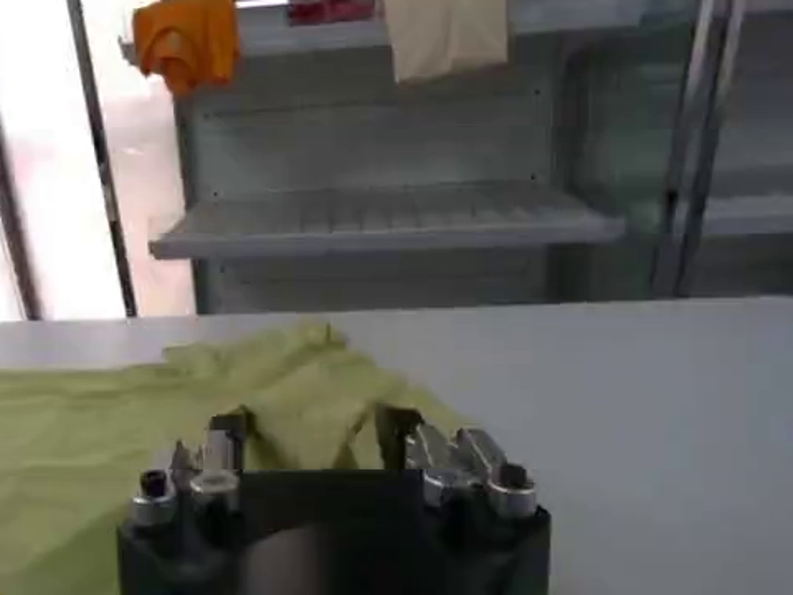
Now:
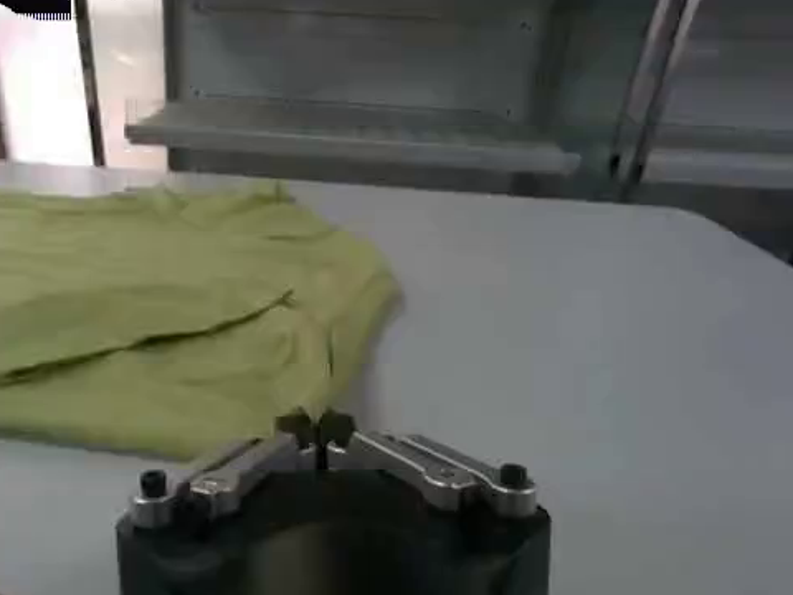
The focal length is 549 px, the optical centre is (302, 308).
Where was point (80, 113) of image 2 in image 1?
[100, 225]
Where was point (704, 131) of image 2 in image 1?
[746, 173]
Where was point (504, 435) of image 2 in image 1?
out of view
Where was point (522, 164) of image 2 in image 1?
[565, 235]
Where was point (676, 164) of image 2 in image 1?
[731, 215]
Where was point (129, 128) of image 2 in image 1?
[153, 245]
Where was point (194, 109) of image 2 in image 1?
[216, 216]
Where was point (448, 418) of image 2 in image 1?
out of view
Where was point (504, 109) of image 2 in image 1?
[529, 175]
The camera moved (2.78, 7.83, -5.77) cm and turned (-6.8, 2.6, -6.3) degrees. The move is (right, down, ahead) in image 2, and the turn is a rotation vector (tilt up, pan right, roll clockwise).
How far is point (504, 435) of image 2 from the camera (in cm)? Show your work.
Same point in image 1: out of view, so can't triangulate
Estimated depth ≈ 23.5 cm
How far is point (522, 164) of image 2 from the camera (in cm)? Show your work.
Same point in image 1: (565, 235)
Lens distortion: small
Corrected for the turn = (565, 235) rotated by (6.8, -2.6, 6.3) degrees = (550, 198)
Disparity in y = 198 - 164 = 34 px
Pixels from centre = 198 - 308 = -110 px
Depth = (focal length · move down - pixels from centre · move ahead) / disparity = (549 · 7.83 - (-110) · (-5.77)) / 34 = (4298.67 - 634.7) / 34 = 3663.97 / 34 = 107.8 cm
